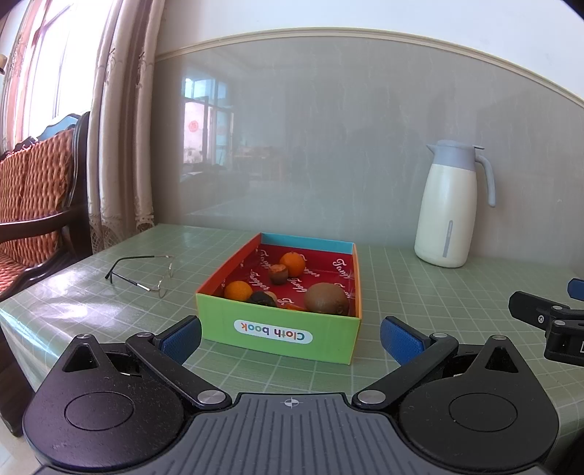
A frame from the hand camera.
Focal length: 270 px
* **the small brown fruit seen at [278, 274] depth (from camera):** 40 cm
* **direct distance point [333, 246]–the small brown fruit seen at [278, 274]:** 11 cm
* **the fuzzy brown kiwi seen at [327, 299] depth from viewpoint:** 30 cm
* **which farther point [226, 137] or the green grid-patterned tabletop seen at [420, 289]:** point [226, 137]
* **point [242, 279] depth estimate:** 40 cm
* **relative depth point [141, 147] wrt point [310, 249]:** 17 cm
